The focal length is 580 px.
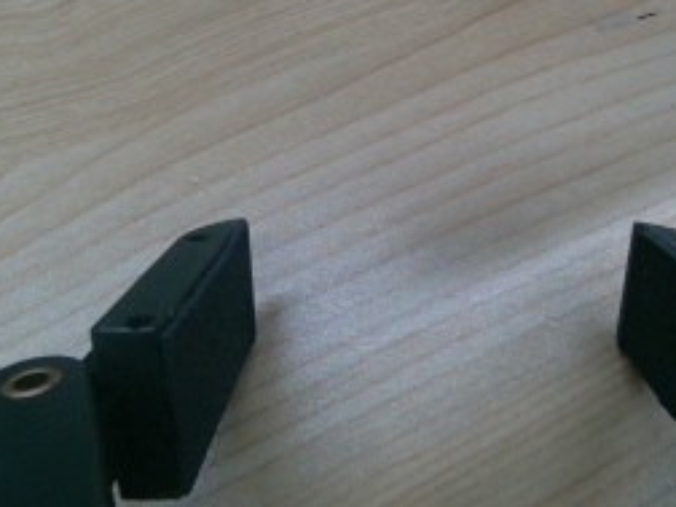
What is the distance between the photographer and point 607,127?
0.409ft

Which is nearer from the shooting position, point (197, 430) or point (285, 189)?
point (197, 430)

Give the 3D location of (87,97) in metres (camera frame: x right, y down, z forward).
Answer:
(-0.057, -0.036, 0.136)

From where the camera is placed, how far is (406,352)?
0.105 meters

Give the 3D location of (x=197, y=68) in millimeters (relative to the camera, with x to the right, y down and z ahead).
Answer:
(-33, -44, 139)

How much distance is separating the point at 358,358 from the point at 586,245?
50 millimetres

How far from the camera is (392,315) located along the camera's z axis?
0.109 meters

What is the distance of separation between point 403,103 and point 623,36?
5.9 cm

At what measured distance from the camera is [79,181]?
126 millimetres

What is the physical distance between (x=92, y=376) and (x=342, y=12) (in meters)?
0.113

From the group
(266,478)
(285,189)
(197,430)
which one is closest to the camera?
(197,430)

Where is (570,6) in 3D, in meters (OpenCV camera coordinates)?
(0.060, -0.064, 0.143)

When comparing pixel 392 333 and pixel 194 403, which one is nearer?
pixel 194 403

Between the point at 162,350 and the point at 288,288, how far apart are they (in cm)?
4.9

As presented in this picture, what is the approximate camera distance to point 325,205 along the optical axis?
12.0 centimetres

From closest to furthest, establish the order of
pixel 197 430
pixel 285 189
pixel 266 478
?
pixel 197 430 → pixel 266 478 → pixel 285 189

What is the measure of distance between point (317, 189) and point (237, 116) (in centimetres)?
2.7

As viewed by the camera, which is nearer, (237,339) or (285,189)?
(237,339)

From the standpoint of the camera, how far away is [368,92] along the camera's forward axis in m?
0.133

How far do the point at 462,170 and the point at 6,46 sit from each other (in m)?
0.114

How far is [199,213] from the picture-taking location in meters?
0.121

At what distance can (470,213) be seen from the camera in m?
0.117

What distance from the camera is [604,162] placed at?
0.121m
